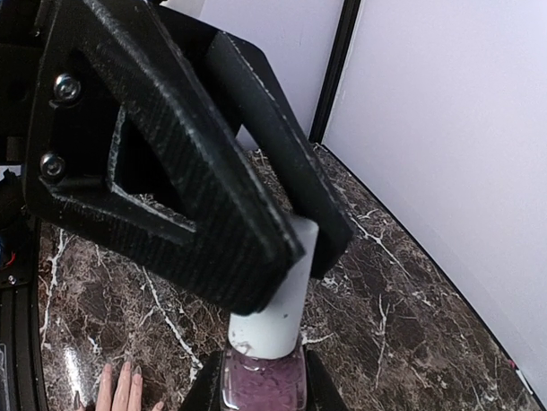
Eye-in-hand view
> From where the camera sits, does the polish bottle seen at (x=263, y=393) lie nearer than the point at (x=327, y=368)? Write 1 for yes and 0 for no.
1
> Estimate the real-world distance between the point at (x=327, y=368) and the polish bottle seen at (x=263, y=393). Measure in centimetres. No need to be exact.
The distance is about 38 cm.
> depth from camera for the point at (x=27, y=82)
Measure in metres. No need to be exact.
0.06 m, roughly.
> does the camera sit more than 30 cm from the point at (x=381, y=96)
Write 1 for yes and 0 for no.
1
